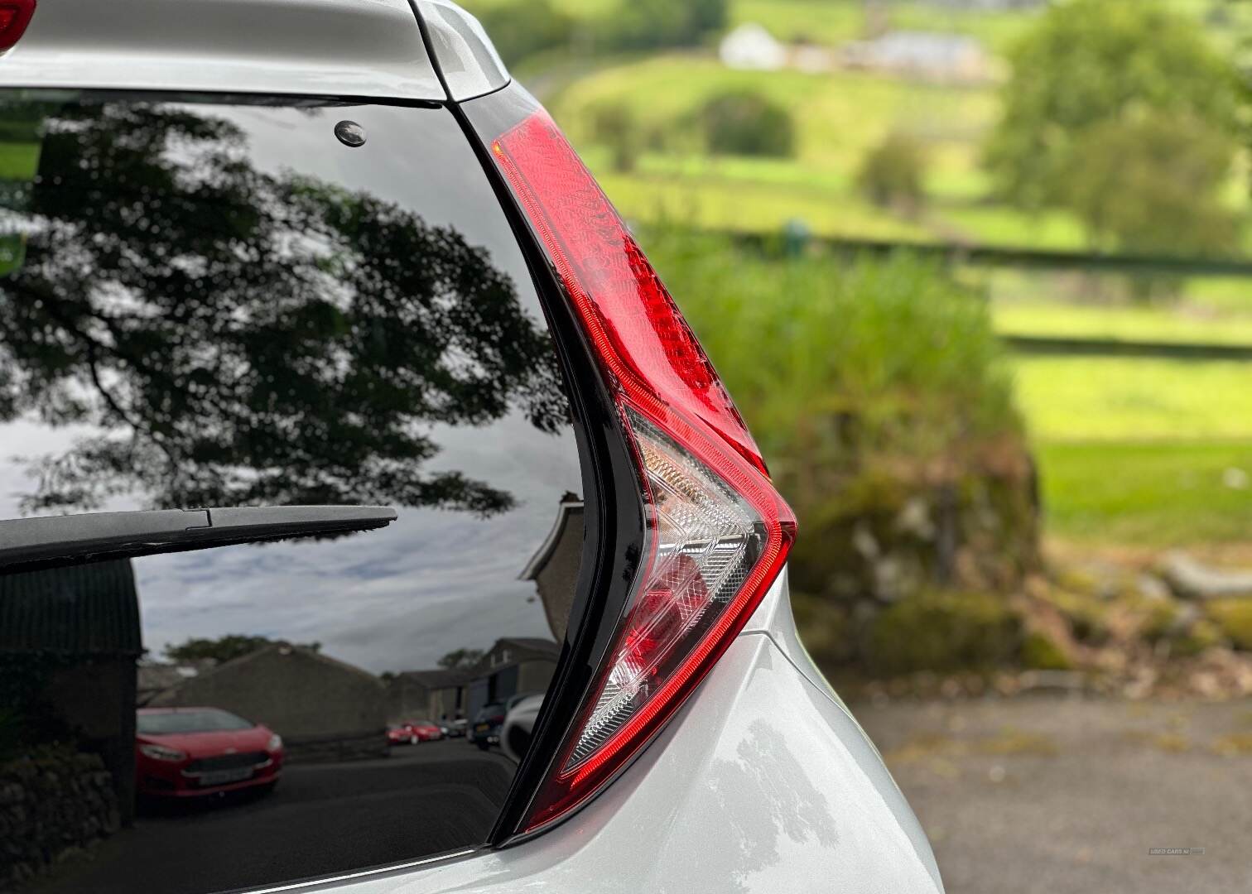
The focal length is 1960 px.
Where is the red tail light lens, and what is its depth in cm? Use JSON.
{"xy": [672, 461], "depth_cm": 144.6}
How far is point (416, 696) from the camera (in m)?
1.366
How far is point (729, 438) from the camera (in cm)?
149.7
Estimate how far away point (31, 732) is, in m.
1.315
